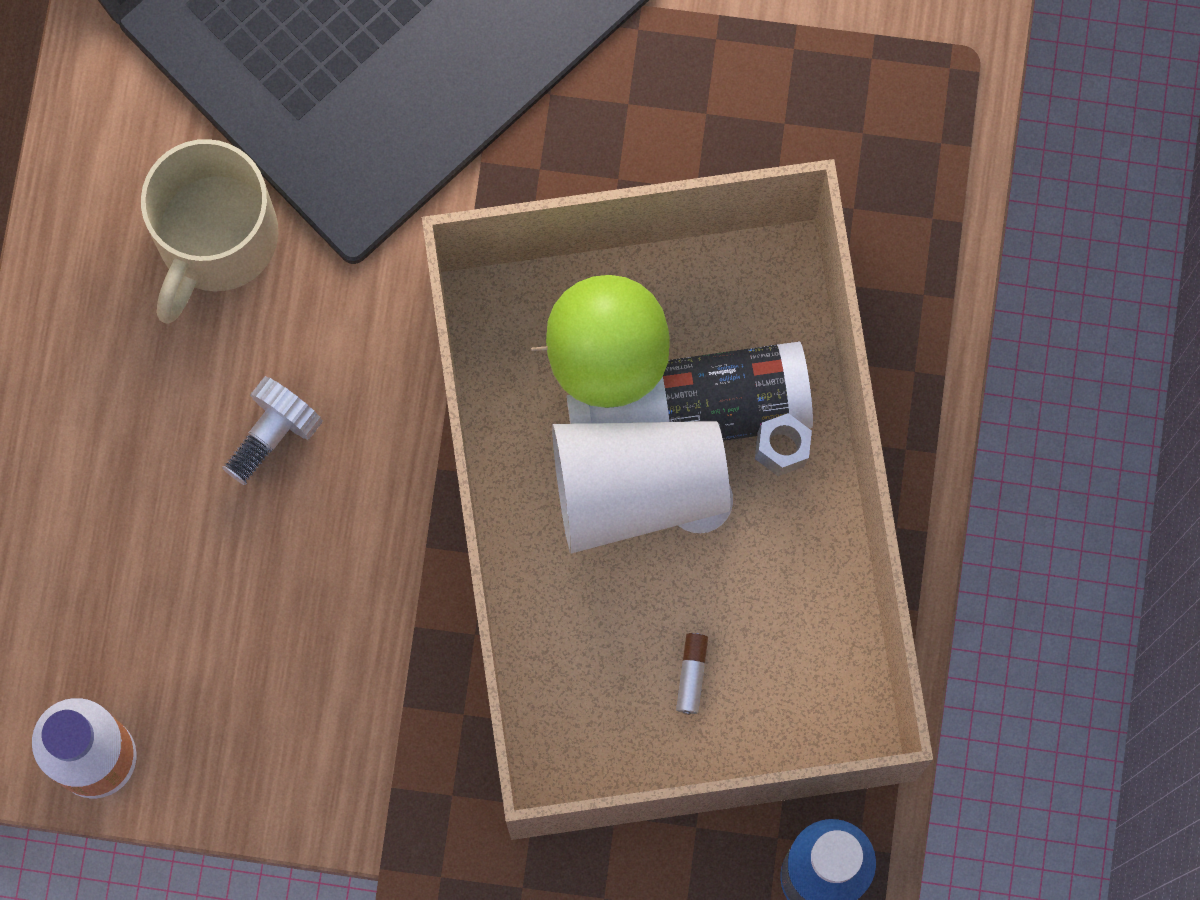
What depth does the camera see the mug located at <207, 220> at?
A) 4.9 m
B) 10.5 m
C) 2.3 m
C

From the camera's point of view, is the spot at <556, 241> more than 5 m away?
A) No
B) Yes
A

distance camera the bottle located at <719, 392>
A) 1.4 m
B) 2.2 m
B

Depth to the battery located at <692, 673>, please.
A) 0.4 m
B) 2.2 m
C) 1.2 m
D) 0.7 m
B

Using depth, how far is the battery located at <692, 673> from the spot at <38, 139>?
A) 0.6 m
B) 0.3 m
A

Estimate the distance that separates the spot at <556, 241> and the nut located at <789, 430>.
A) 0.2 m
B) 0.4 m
A

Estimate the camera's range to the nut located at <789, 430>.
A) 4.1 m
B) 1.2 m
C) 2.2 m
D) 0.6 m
C

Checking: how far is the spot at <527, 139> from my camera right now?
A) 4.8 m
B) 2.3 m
B

